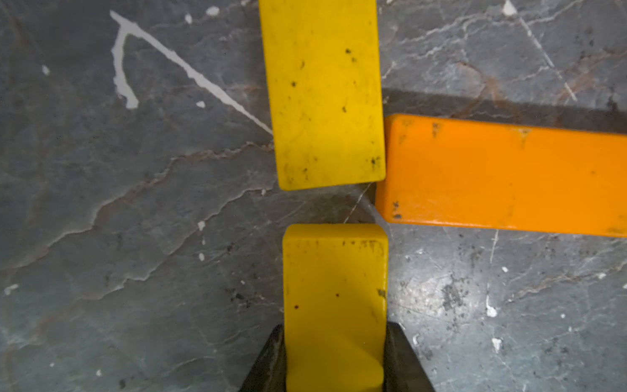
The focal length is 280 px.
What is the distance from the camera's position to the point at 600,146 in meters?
0.07

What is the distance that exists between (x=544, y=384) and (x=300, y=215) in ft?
0.35

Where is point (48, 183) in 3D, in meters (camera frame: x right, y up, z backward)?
(-0.079, 0.004, -0.092)

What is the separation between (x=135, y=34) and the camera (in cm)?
8.4

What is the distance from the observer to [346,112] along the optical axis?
72mm

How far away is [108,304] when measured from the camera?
9.8 cm

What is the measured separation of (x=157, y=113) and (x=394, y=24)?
0.07 m

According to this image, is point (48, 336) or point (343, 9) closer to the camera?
point (343, 9)

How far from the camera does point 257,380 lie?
0.07 metres

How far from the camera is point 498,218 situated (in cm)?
7.6

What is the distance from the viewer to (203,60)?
85 mm

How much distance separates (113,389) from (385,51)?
0.14m

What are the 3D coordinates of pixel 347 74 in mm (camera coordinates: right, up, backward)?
(9, 29, -70)

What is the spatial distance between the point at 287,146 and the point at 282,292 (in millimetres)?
48

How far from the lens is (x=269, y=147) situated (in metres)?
0.09

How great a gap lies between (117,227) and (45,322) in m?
0.04

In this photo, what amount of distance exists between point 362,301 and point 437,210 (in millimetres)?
31

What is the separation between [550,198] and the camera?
75 mm

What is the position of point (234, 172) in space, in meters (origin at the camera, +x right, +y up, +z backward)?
(-0.024, 0.007, -0.090)

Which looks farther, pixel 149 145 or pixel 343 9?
pixel 149 145

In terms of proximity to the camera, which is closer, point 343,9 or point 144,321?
point 343,9
